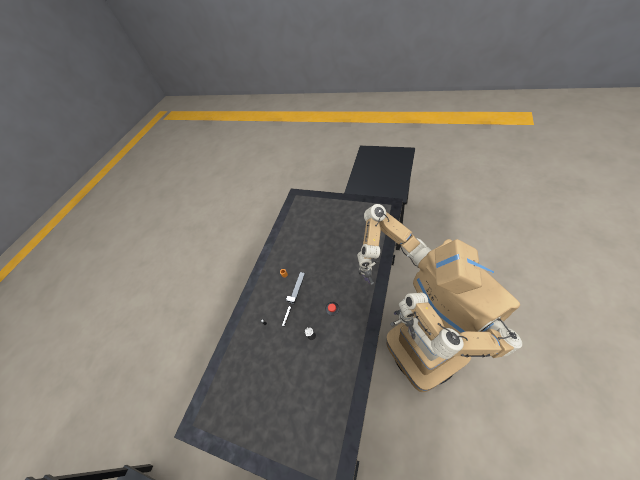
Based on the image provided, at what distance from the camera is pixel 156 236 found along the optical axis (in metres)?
3.737

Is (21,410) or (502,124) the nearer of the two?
(21,410)

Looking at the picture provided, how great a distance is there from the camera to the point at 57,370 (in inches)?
112.89

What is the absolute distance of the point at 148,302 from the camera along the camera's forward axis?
3151mm

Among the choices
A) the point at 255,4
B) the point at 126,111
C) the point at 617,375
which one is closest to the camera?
the point at 617,375

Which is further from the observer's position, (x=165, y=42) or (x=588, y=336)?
(x=165, y=42)

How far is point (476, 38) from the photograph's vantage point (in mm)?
3828

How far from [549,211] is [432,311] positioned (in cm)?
271.3

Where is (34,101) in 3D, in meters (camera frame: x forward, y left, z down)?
(4.189, 4.324, -2.098)

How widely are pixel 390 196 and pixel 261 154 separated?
2687 millimetres

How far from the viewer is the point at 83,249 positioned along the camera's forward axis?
384.2 cm

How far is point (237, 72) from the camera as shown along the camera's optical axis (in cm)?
527.4

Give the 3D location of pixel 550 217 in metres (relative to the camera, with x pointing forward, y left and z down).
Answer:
(2.882, -2.402, -0.234)

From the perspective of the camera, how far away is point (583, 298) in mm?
2391

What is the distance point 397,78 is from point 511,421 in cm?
471.4

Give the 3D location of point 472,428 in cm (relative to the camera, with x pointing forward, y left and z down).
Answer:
(202.7, -111.7, 138.1)

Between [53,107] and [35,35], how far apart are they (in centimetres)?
96.9

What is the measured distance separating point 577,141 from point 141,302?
556.1 centimetres

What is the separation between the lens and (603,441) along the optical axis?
6.133 feet

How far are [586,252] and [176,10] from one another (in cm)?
667.0

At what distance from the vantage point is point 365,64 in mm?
4509

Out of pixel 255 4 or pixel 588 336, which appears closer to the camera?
pixel 588 336

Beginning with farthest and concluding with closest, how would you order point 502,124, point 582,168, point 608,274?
point 502,124
point 582,168
point 608,274
